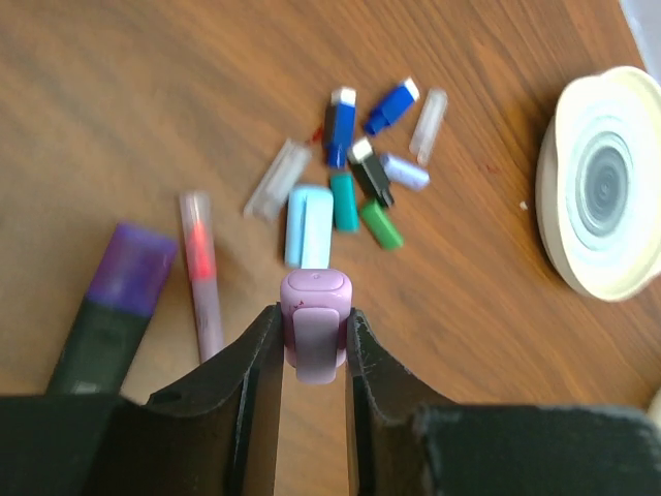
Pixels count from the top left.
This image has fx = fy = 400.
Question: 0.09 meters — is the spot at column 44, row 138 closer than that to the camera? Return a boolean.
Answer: False

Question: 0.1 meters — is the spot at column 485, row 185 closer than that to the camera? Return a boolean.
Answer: False

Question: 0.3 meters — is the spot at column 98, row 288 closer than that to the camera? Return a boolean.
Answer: True

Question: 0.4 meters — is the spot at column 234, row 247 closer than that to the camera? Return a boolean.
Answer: True

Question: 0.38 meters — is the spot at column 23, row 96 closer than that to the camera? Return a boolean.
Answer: True

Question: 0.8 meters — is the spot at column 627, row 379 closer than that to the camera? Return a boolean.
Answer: True

